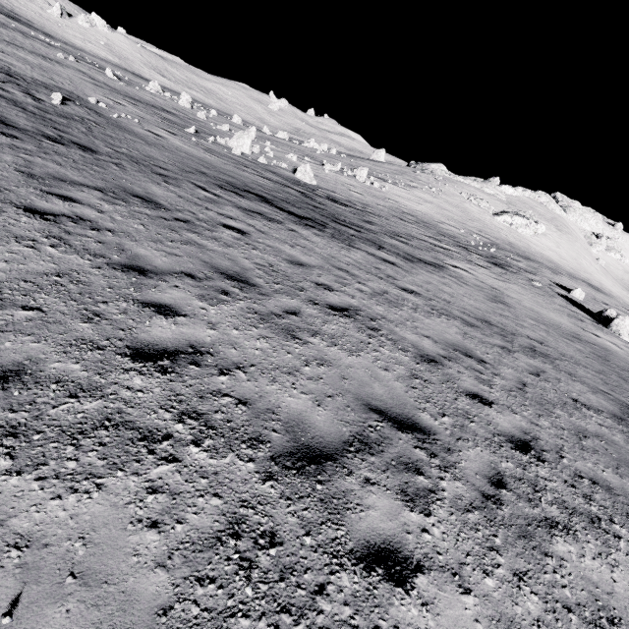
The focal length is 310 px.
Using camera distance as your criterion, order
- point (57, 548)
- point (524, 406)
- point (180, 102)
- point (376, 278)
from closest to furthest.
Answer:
point (57, 548) < point (524, 406) < point (376, 278) < point (180, 102)

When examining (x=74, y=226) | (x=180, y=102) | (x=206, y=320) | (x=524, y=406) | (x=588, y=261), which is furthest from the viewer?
(x=588, y=261)

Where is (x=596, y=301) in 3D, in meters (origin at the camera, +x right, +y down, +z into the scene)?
(26.20, -1.23, 29.27)

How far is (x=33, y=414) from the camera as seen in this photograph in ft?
8.93

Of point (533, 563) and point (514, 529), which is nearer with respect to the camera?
point (533, 563)

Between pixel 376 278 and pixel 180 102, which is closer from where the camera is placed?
pixel 376 278

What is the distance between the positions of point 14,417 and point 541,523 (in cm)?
576

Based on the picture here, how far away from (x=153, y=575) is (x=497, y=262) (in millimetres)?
29870

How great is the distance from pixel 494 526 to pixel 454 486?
20.9 inches

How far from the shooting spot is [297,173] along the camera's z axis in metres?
24.4

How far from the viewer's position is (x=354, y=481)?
11.1ft

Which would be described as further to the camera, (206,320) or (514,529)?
(206,320)

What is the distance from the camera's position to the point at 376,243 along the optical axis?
15242 mm

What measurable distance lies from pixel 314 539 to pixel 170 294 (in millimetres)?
3948

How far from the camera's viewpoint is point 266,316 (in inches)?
219

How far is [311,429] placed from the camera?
3.76 meters

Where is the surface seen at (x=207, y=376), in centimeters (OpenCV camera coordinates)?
(-130, 76, 384)

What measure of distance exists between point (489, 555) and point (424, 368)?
3.31 metres

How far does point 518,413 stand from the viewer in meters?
6.14

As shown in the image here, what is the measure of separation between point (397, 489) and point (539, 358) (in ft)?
28.6

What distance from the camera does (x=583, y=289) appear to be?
32.9 meters

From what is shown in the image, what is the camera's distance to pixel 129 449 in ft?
9.10

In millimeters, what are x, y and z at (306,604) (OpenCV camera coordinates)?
(-62, 2157, 2336)
